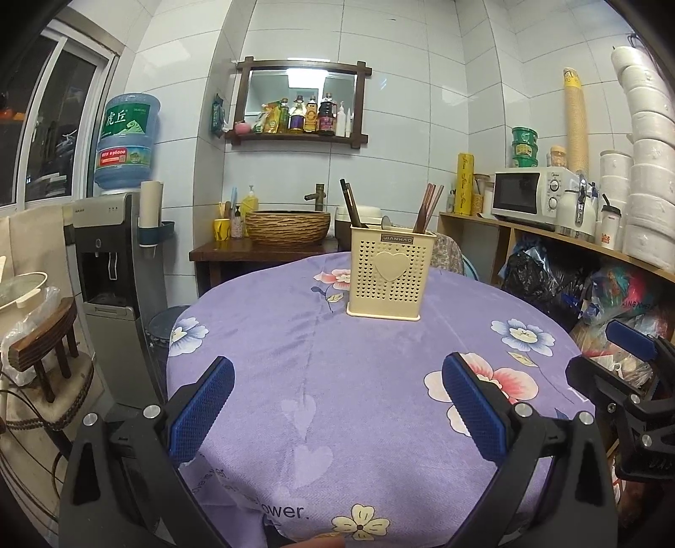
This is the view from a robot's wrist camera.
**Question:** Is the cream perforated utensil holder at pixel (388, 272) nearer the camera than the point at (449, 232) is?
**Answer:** Yes.

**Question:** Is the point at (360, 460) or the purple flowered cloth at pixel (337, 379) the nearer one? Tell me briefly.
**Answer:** The point at (360, 460), it seems.

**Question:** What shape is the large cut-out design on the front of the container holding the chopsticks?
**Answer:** A heart

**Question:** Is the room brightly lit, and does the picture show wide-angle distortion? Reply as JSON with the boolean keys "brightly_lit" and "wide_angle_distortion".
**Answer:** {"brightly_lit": true, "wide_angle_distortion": true}

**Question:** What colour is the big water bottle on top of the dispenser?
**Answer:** The big water bottle is a see-through blue.

